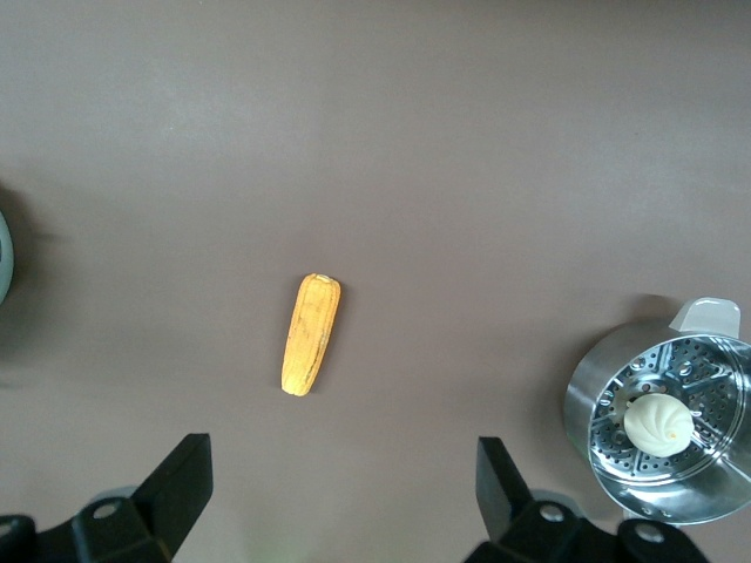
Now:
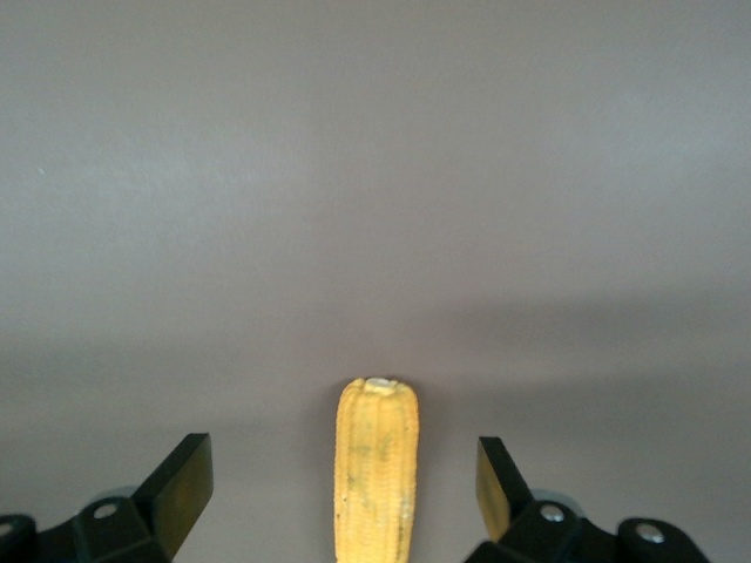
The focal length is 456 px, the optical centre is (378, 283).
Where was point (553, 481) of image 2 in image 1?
[402, 349]
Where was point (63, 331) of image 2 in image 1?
[164, 217]
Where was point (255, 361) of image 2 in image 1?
[263, 255]
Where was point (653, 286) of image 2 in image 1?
[472, 261]
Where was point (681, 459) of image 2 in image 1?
[468, 351]
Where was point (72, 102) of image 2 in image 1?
[195, 97]
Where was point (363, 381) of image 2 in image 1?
[315, 274]
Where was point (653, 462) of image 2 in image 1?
[454, 350]
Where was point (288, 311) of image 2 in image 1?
[286, 232]
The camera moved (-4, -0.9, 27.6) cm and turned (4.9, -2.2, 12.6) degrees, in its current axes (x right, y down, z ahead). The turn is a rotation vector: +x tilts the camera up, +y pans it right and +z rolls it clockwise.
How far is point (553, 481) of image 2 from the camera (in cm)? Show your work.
Same point in image 1: (402, 349)
Lens distortion: small
With the camera's turn undone = (402, 349) rotated by (-4.9, 2.2, -12.6) degrees = (438, 380)
Disparity in x = 438 - 553 = -115 px
Pixels from centre = 438 - 378 = 60 px
Depth = (focal length × move right - pixels from centre × move ahead) / disparity = (456 × (-4) - 60 × 27.6) / (-115) = (-1824 - 1656) / (-115) = -3480 / (-115) = 30.3 cm
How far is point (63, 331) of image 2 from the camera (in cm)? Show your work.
Same point in image 1: (164, 217)
Lens distortion: small
With the camera's turn undone = (164, 217) rotated by (-4.9, 2.2, -12.6) degrees = (181, 302)
Disparity in x = 181 - 63 = 118 px
Pixels from centre = 181 - 378 = -197 px
Depth = (focal length × move right - pixels from centre × move ahead) / disparity = (456 × (-4) - (-197) × 27.6) / 118 = (-1824 - (-5437.2)) / 118 = 3613.2 / 118 = 30.6 cm
